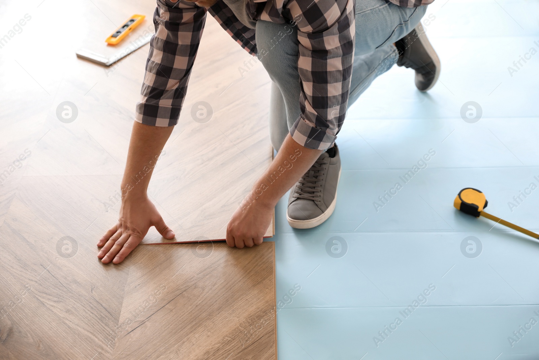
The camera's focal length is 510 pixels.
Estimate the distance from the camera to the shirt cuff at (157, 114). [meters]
Approximately 1.33 m.
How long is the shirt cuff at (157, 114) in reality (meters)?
My estimate is 0.11 m.
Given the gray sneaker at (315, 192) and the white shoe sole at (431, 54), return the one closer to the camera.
Pretty sure it's the gray sneaker.
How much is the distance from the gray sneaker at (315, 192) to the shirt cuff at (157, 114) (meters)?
approx 0.54 m
